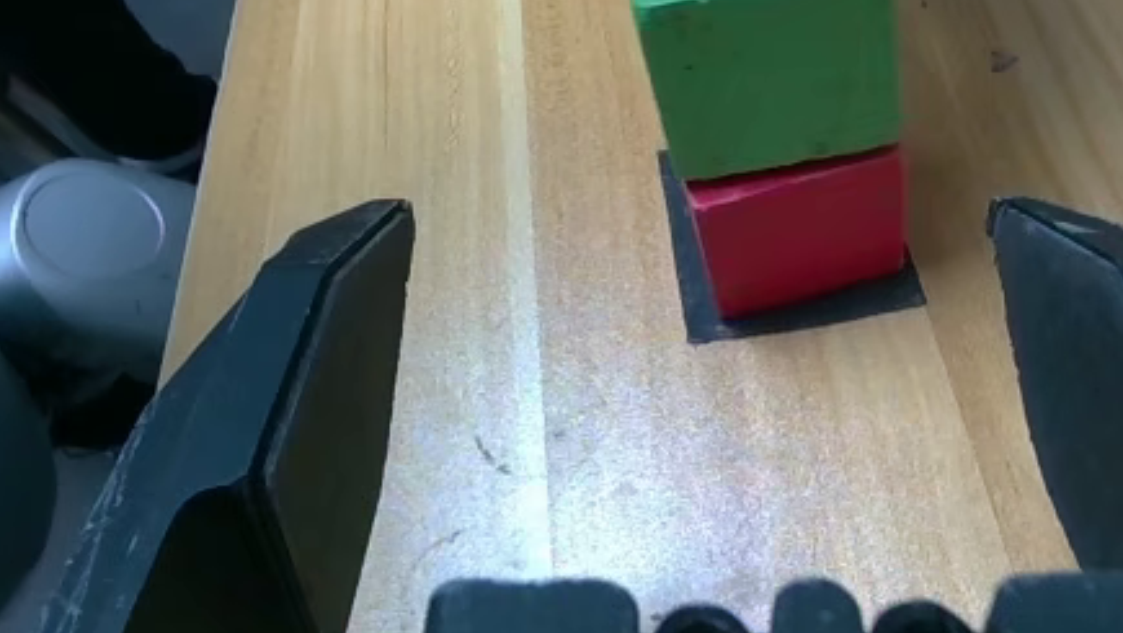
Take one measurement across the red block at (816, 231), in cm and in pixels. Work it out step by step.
Physical span ~ 4.1 cm
Endpoints: (702, 253), (907, 215)
Span in the image = sqrt((907 - 702)**2 + (253 - 215)**2) = 208 px
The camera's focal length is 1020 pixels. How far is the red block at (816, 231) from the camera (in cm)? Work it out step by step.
Distance from the camera = focal length * physical span / span in the image = 1020 * 4.1 / 208 = 20.1 cm
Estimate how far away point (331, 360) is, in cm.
9.8
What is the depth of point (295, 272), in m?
0.103
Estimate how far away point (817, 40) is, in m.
0.162
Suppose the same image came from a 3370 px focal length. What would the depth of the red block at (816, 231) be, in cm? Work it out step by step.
Distance from the camera = focal length * physical span / span in the image = 3370 * 4.1 / 208 = 66.4 cm
